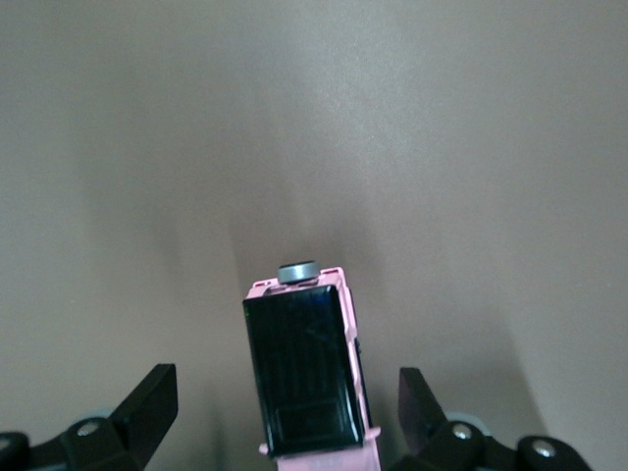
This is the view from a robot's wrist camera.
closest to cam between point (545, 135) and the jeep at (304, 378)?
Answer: jeep at (304, 378)
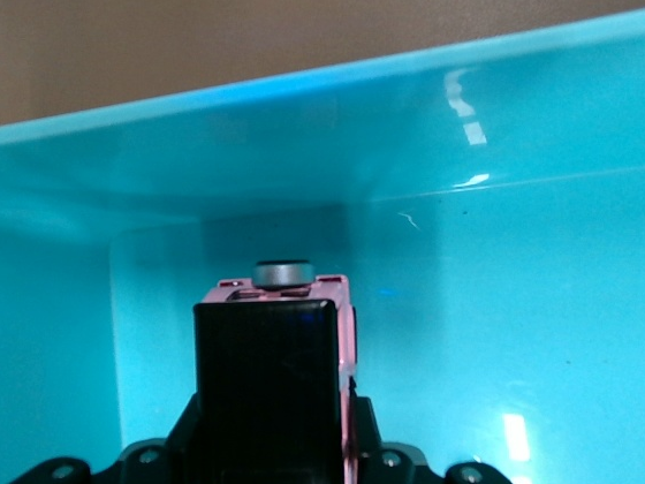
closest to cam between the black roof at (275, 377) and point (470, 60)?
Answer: point (470, 60)
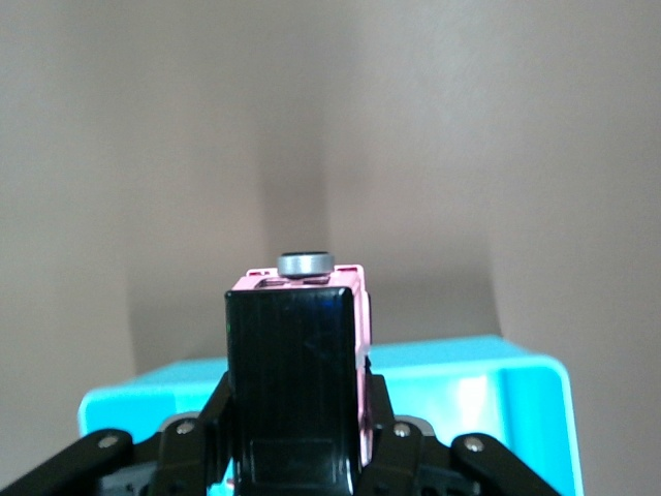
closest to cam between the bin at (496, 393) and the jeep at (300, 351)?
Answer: jeep
